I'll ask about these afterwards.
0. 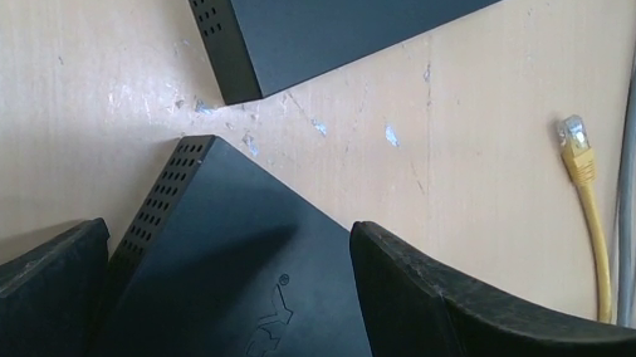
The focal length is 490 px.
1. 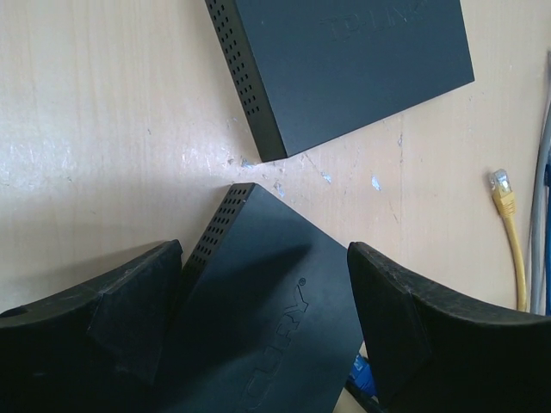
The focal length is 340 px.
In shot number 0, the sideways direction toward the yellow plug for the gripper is right.
